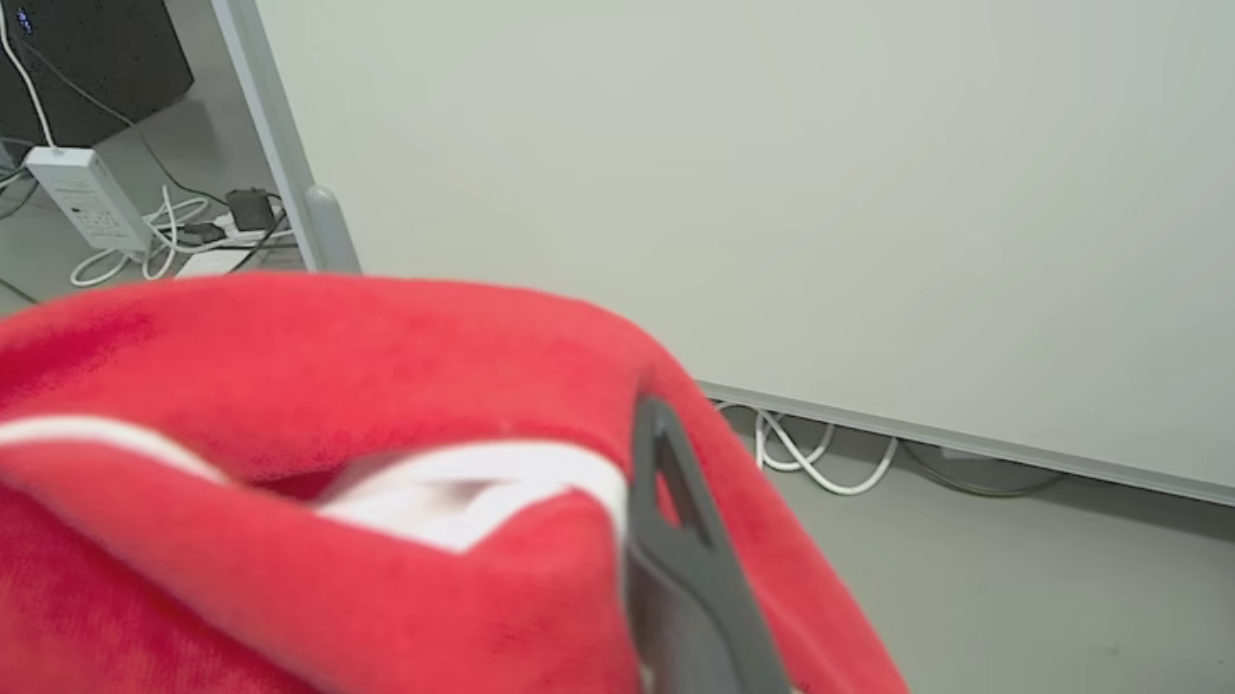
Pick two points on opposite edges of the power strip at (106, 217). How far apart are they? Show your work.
Real size ≈ 20.3 cm
Edge pixels: (51, 147), (137, 257)
Size in pixels = √((137 - 51)² + (257 - 147)²) = 140 px
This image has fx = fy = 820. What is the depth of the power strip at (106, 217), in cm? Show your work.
Depth = focal length · real size / size in pixels = 820 · 20.3 / 140 = 118.9 cm
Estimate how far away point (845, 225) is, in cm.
65.5
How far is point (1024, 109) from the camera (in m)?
0.55
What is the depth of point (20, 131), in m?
1.64
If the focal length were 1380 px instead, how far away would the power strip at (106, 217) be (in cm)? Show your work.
Depth = focal length · real size / size in pixels = 1380 · 20.3 / 140 = 200.1 cm
